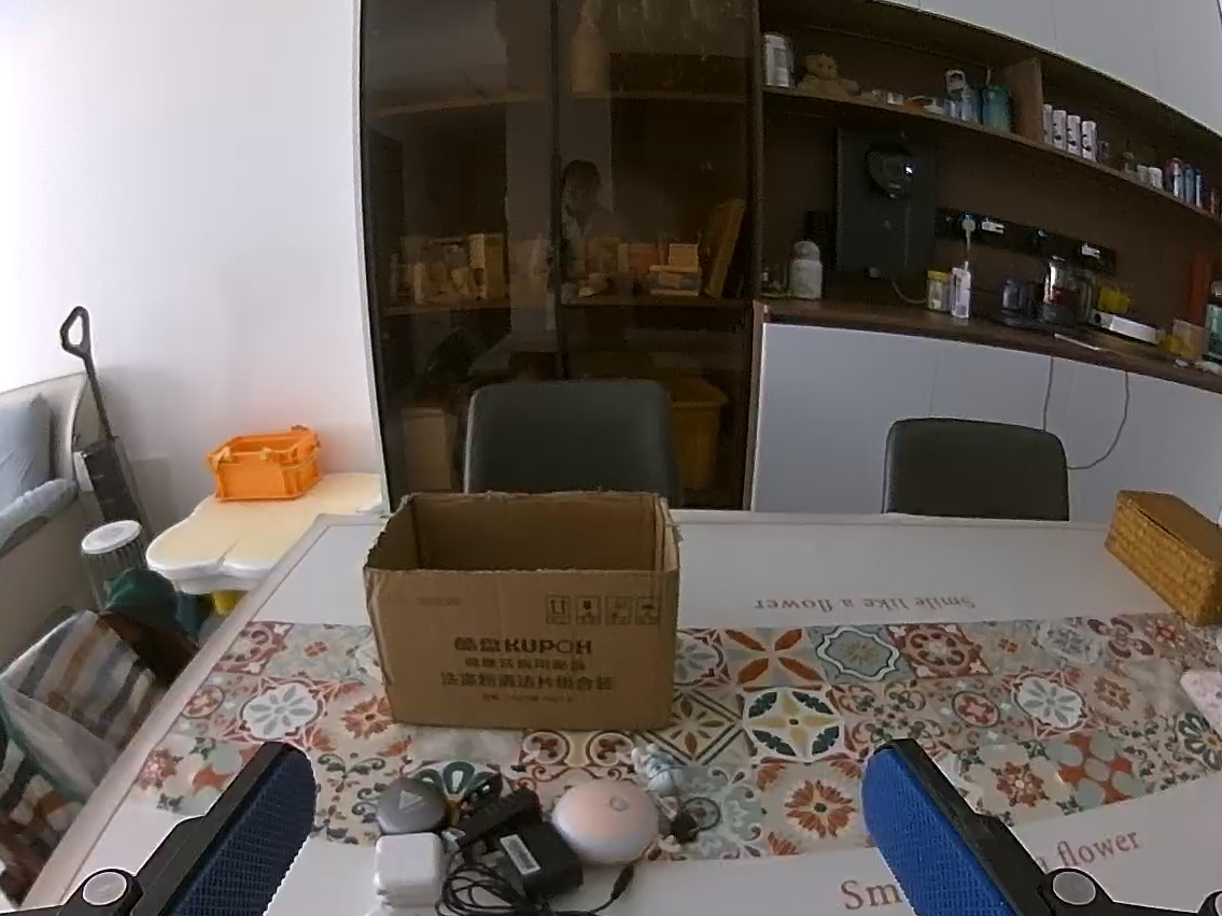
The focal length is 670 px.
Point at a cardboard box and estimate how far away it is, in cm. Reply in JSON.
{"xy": [510, 610], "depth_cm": 47.3}
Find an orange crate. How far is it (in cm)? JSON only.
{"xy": [258, 464], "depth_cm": 161.9}
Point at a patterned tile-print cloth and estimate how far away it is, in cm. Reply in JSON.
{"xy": [1049, 717], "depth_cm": 50.5}
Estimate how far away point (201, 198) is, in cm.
150.1
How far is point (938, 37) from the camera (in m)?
1.119
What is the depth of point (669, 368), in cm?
150.2
